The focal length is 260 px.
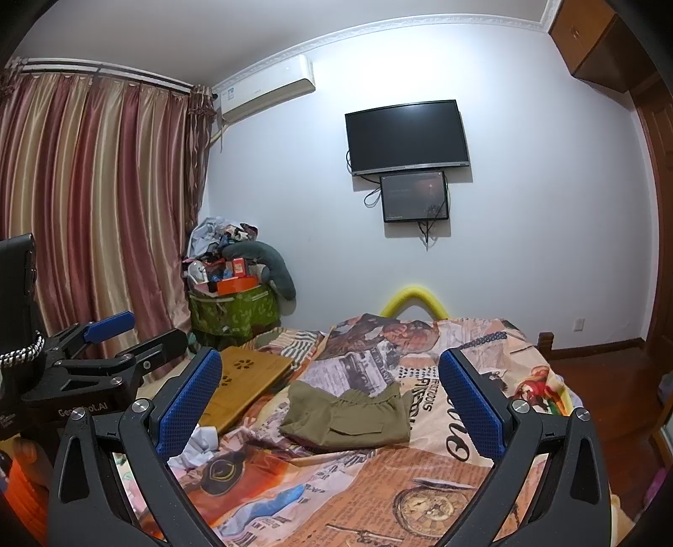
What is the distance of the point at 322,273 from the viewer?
6.051 ft

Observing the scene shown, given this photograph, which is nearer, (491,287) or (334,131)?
(491,287)

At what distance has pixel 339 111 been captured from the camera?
1543 millimetres

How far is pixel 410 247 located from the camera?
1574 millimetres

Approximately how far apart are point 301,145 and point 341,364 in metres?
1.555

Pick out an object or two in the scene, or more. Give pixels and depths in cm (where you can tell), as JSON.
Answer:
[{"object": "striped curtains", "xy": [84, 211]}, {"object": "green basket", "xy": [234, 314], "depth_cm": 162.7}, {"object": "wooden lap desk", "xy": [244, 379], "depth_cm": 83.2}]

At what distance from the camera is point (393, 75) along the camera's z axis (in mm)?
1327

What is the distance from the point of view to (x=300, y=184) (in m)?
1.776

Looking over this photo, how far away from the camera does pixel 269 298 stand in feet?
6.192

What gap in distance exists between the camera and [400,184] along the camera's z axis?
1.439 m

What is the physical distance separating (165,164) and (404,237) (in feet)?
6.280

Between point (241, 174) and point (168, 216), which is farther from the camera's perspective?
point (241, 174)

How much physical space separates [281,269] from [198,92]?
1.849 meters

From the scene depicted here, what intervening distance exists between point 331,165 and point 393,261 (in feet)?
2.517

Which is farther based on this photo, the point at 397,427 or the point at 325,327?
the point at 325,327

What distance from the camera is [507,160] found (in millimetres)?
1196

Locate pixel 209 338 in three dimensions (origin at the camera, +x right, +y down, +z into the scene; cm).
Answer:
(-95.1, 47.0, 187.7)

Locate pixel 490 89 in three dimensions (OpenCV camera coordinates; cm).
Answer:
(104.8, -123.1, 109.8)
